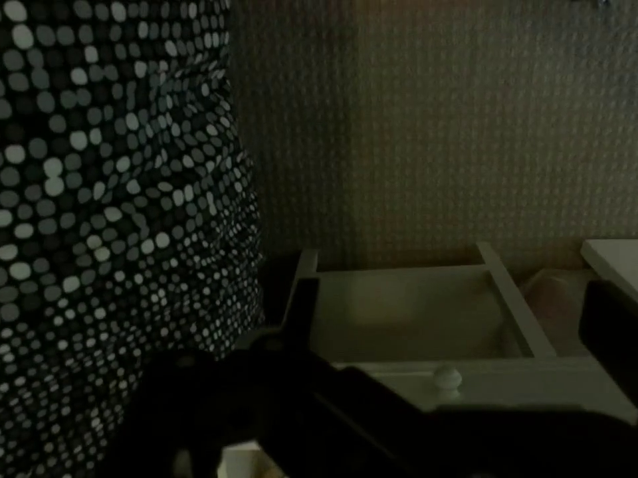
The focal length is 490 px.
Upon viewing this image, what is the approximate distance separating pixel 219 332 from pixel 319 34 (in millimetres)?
557

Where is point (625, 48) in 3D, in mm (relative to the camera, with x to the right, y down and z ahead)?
(463, -289, 705)

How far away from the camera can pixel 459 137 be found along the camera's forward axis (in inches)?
30.89

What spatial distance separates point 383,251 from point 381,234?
0.116 feet

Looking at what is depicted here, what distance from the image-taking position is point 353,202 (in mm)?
852

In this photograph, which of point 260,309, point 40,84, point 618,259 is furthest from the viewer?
point 618,259

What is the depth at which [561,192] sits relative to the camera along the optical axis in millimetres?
803

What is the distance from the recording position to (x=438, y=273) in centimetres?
80.9

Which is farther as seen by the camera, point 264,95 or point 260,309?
point 264,95

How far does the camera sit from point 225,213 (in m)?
0.339

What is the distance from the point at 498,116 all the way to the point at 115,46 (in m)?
0.652

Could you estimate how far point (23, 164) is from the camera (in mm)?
227

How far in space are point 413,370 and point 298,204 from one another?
564 millimetres

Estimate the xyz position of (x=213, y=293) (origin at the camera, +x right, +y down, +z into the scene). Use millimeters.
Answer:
(-68, 36, 325)

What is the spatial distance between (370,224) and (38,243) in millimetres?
662

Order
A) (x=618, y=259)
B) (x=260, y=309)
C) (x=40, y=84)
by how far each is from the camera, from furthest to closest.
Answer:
(x=618, y=259)
(x=260, y=309)
(x=40, y=84)

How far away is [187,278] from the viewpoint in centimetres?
30.8

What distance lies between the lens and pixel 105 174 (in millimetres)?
260

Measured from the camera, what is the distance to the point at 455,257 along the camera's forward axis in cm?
87.6

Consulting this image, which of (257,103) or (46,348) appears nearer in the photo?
(46,348)

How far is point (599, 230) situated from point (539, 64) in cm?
31.1

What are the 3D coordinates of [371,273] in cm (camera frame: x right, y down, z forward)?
(9.0, 5.9, 82.9)

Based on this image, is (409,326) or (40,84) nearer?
(40,84)
